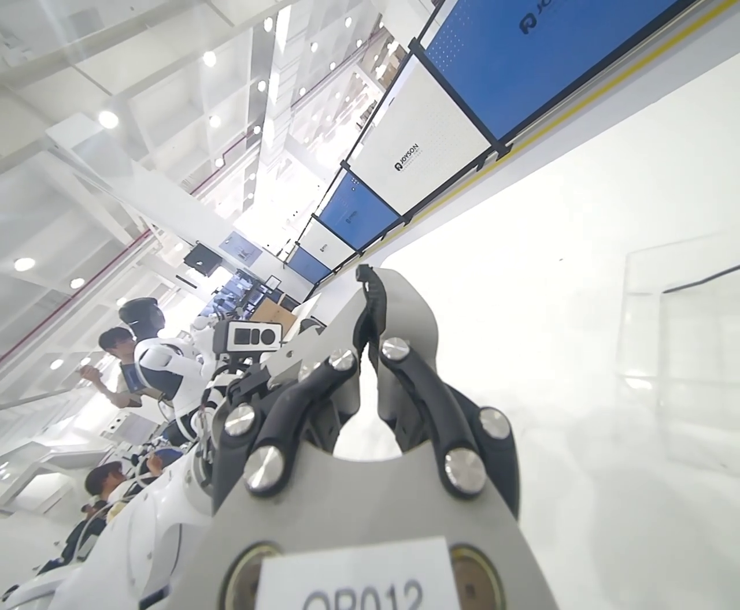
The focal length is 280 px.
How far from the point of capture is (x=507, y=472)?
2.40 inches

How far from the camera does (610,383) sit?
0.176m

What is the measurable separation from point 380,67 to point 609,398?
726.7 centimetres

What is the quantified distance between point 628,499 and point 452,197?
255.1 centimetres

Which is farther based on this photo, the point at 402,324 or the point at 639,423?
the point at 639,423

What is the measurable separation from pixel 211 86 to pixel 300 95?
5.687 ft

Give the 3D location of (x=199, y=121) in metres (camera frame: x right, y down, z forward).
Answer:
(-3.212, -3.140, 4.717)

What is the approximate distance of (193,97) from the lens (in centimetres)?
455.8

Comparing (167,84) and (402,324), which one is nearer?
(402,324)

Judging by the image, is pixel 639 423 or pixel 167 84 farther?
pixel 167 84

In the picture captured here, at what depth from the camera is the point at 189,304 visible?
4.862 m

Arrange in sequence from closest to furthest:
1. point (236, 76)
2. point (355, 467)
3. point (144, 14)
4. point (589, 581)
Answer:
point (355, 467)
point (589, 581)
point (144, 14)
point (236, 76)

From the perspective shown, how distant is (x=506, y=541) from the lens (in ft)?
0.160

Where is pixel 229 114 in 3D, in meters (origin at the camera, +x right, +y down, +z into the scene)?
(-2.916, -3.559, 5.164)

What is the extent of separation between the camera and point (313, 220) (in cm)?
380.6

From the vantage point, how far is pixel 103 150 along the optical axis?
3.580 m

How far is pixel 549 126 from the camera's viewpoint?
1753 mm

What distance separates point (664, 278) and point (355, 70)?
7216mm

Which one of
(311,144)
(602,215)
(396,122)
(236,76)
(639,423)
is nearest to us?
(639,423)

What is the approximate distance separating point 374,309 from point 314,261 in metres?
4.696

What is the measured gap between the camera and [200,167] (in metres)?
5.190

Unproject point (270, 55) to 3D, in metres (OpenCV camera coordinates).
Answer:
(-1.963, -4.449, 4.840)

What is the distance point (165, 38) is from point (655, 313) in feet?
19.694
